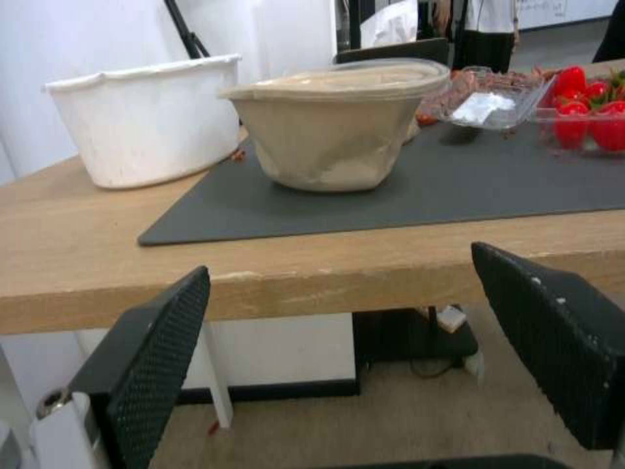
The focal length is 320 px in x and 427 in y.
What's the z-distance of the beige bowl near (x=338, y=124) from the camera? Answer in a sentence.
In this image, the depth of the beige bowl near (x=338, y=124) is roughly 21.8 centimetres.
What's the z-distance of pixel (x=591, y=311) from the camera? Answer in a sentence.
In this image, the depth of pixel (x=591, y=311) is roughly 7.6 centimetres.
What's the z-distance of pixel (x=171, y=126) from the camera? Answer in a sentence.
In this image, the depth of pixel (x=171, y=126) is roughly 33.7 centimetres.
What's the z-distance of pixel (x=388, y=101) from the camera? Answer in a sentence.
In this image, the depth of pixel (x=388, y=101) is roughly 20.4 centimetres.
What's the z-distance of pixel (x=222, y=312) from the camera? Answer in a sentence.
In this image, the depth of pixel (x=222, y=312) is roughly 18.9 centimetres.
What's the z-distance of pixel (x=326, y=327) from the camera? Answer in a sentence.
In this image, the depth of pixel (x=326, y=327) is roughly 104.7 centimetres.
